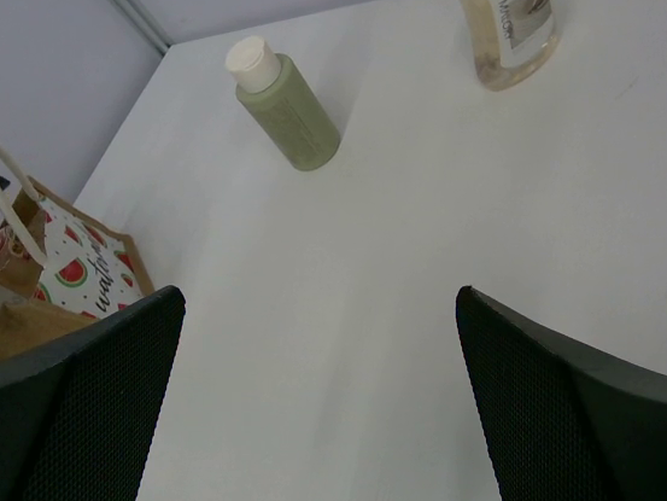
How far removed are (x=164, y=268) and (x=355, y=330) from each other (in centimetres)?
28.8

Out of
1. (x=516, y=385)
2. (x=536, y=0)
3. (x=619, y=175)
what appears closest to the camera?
(x=516, y=385)

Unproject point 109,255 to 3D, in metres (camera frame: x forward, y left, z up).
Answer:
(0.565, 0.273, -0.006)

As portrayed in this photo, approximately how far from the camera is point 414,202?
1.566 ft

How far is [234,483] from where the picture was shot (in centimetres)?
41.8

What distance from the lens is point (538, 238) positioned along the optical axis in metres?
0.40

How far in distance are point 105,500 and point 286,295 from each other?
39.2 cm

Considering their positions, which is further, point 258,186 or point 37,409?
point 258,186

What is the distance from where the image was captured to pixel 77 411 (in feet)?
0.29

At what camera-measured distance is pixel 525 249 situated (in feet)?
1.32

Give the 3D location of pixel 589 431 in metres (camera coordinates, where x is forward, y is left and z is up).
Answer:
(0.076, -0.041, -0.029)

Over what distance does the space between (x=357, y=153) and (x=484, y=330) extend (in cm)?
44.0

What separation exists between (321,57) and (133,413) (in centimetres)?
63.6

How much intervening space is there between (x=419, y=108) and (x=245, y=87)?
198 millimetres

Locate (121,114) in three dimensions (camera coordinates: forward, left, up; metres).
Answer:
(0.865, 0.398, 0.256)

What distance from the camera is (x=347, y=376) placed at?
42.0 cm

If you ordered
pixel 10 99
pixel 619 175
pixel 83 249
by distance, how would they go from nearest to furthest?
pixel 619 175
pixel 83 249
pixel 10 99

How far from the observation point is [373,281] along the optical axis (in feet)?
1.49

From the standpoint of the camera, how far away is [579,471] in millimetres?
79

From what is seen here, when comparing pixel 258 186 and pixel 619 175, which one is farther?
pixel 258 186

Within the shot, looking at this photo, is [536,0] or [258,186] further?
[258,186]

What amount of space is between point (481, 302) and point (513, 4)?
0.39 m

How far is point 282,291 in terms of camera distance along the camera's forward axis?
49.6 cm
